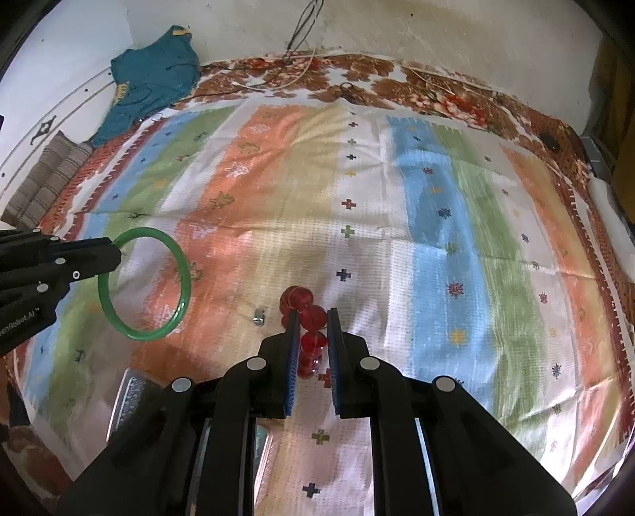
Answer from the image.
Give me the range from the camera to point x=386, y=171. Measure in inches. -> around 14.6 in
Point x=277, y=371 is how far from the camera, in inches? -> around 3.0 in
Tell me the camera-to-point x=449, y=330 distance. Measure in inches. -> around 9.4 in
